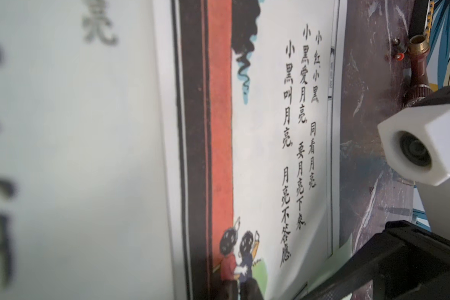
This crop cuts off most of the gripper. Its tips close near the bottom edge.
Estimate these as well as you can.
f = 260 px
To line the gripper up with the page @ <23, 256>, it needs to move 42 mm to the left.
